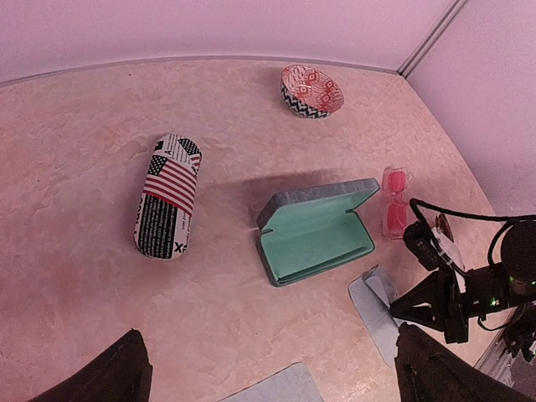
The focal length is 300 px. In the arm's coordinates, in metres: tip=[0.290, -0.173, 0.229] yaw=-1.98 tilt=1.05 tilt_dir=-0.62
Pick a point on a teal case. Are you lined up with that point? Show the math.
Teal case: at (313, 230)
Spot straight below the gripper: (199, 358)
Offset right in the image: about 0.138 m
Offset up in the image: about 0.166 m
Image right, in the arm's axes = (cos(yaw), sin(yaw)) = (cos(-1.98), sin(-1.98)) = (-0.398, -0.917)
Image up, in the arm's axes = (-sin(yaw), cos(yaw)) = (0.917, -0.398)
Move = offset right * image right + offset up * image up = 0.138 * (-0.398, -0.917) + 0.166 * (0.917, -0.398) = (0.097, -0.193) m
Target = tip + move = (0.290, -0.173) + (0.097, -0.193) = (0.387, -0.366) m
Distance to move = sqrt(0.097^2 + (-0.193)^2) = 0.216 m
Lined up (within 0.02 m)? 0.216 >= 0.02, so no
